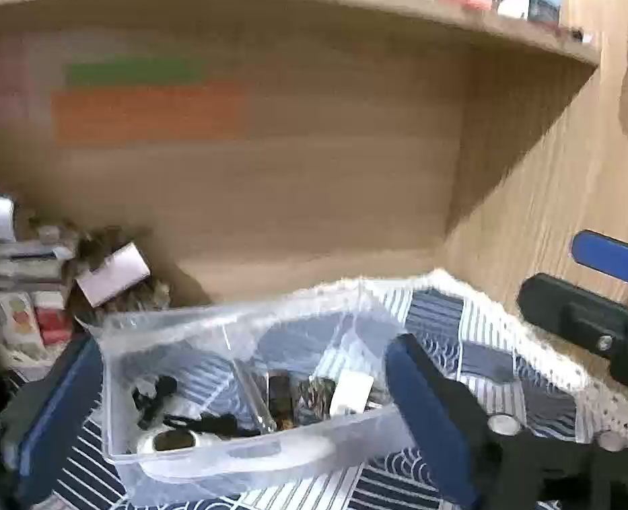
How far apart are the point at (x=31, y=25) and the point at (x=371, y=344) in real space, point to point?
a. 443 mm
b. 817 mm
a.
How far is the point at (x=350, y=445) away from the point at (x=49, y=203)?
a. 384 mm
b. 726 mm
a.
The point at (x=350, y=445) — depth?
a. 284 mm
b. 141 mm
a.
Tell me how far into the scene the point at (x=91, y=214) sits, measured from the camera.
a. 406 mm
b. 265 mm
a.
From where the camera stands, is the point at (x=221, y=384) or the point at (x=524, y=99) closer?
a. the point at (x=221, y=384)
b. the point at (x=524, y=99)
a.
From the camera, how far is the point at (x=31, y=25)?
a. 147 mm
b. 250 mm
b.
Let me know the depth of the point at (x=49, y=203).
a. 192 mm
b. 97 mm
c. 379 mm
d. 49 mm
c.
